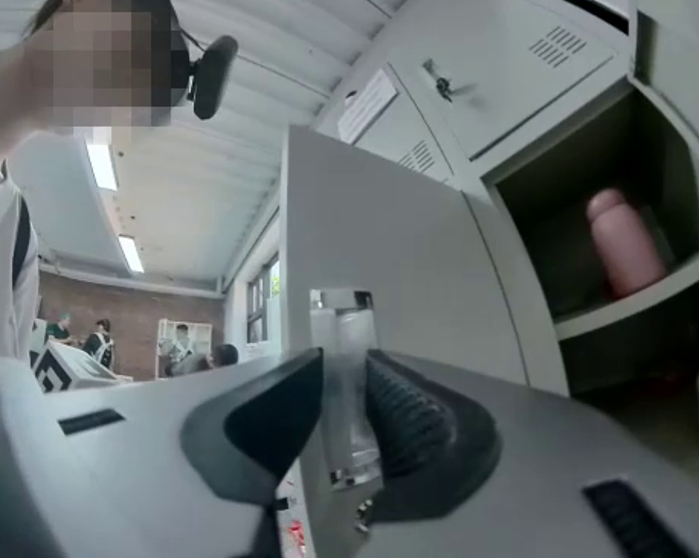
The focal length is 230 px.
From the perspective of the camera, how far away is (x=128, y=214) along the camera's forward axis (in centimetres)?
214.3

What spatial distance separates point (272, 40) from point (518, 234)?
1707 millimetres

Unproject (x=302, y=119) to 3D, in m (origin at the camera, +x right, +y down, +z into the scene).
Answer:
(-0.375, -1.264, 1.535)

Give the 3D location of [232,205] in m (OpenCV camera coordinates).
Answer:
(-1.366, -0.827, 2.392)

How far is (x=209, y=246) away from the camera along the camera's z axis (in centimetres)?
313.8

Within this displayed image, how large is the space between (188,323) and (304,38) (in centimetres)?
461.6

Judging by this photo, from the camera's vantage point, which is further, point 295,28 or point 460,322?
point 295,28

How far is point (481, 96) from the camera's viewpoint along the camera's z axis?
249 mm

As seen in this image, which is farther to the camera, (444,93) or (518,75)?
(444,93)

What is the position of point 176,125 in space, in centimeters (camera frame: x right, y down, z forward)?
(-140.7, -117.3, 130.5)

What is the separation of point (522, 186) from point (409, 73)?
33.9cm

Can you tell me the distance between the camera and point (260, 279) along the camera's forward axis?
3.655 meters

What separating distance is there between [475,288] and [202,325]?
15.867ft

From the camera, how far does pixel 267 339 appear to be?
3052mm

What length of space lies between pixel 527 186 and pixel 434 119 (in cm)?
19.1

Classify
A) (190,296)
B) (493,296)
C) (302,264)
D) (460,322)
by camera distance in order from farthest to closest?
(190,296)
(493,296)
(460,322)
(302,264)

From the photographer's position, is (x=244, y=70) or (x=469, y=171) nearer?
(x=469, y=171)

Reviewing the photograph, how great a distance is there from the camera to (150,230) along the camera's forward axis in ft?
8.283

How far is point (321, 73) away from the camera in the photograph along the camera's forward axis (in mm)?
1191

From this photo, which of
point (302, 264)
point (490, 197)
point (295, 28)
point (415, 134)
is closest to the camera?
point (302, 264)

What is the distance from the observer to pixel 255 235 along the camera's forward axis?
2763 millimetres

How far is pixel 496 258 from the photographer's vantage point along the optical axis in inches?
10.02

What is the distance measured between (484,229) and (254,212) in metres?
2.782
